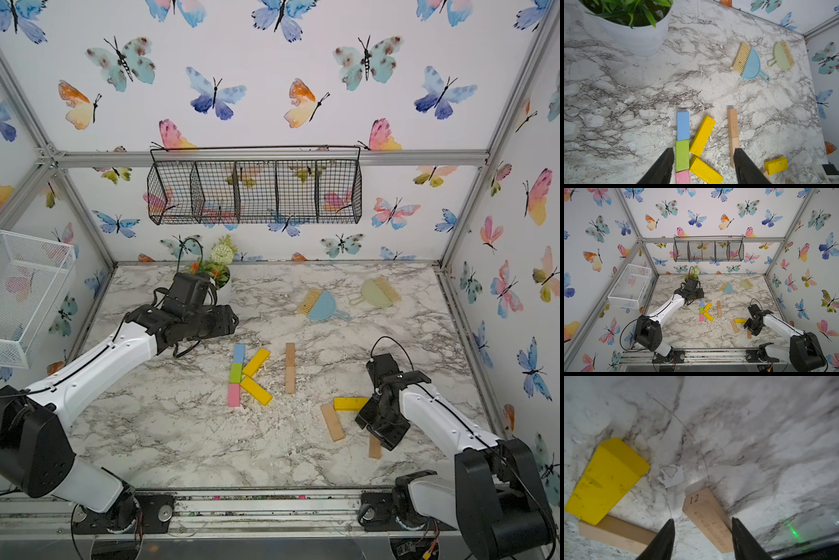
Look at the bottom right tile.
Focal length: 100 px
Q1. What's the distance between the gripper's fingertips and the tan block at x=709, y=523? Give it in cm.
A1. ~1.1 centimetres.

